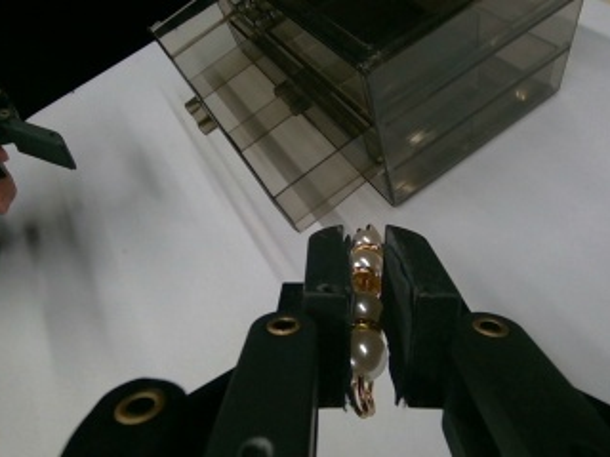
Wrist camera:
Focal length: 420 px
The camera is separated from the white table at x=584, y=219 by 212 mm.
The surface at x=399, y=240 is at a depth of 89 mm.
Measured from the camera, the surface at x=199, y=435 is 61 mm away.
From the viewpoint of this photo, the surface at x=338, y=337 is 73 mm away.
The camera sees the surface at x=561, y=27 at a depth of 213 mm.
